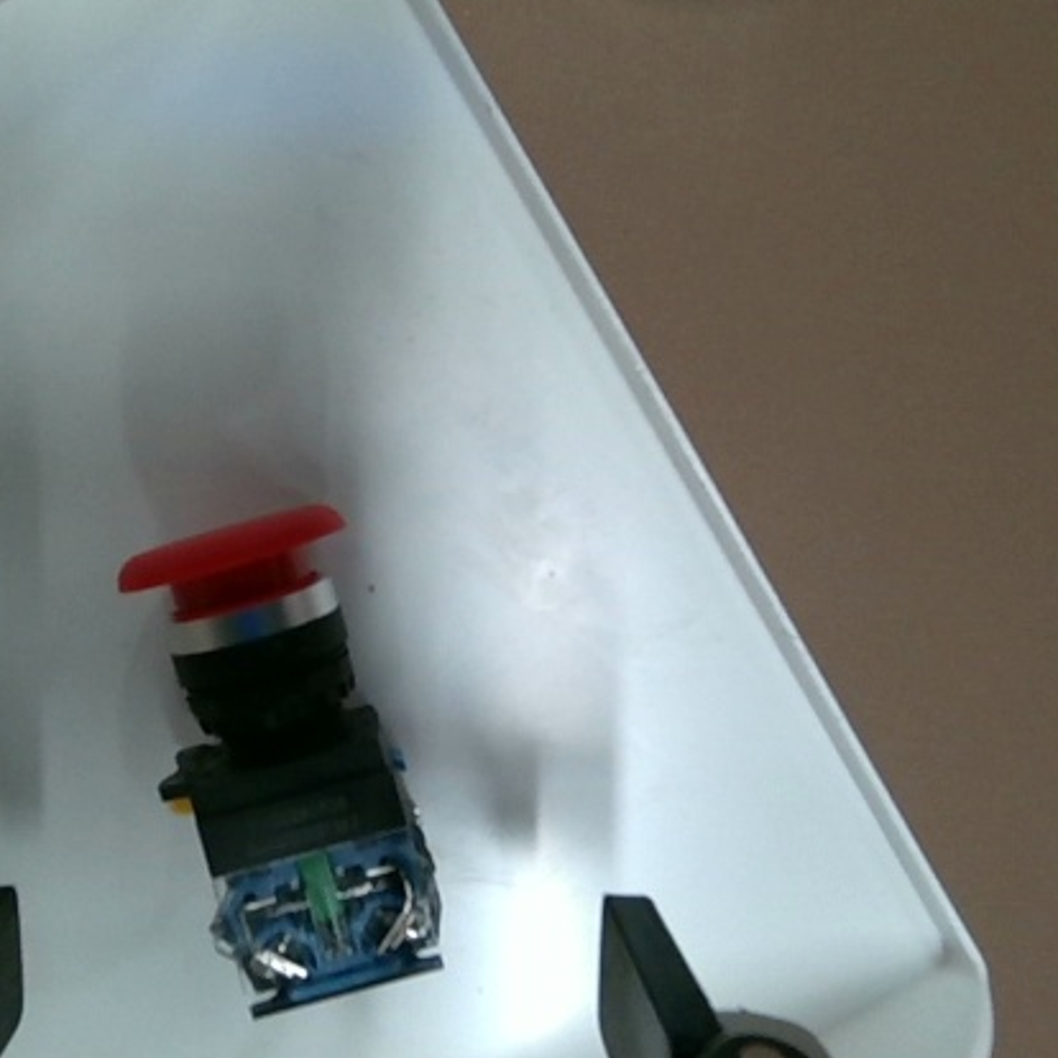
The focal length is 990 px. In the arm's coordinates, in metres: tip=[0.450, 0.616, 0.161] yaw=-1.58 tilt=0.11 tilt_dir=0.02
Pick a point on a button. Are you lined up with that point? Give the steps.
Button: at (287, 757)
Spot straight below the gripper: (319, 918)
Error right in the picture ≈ -0.004 m
Error up in the picture ≈ 0.028 m
Picture right, in the arm's axes = (cos(yaw), sin(yaw)) = (cos(-1.58), sin(-1.58)) = (-0.009, -1.000)
Picture up, in the arm's axes = (-sin(yaw), cos(yaw)) = (1.000, -0.009)
Move = error right × picture right + error up × picture up = -0.004 × (-0.009, -1.000) + 0.028 × (1.000, -0.009) = (0.028, 0.004) m
New position = tip + move = (0.450, 0.616) + (0.028, 0.004) = (0.478, 0.620) m
Distance to move = √(0.028² + 0.004²) = 0.028 m
Lined up (within 0.02 m)? 0.028 ≥ 0.02, so no
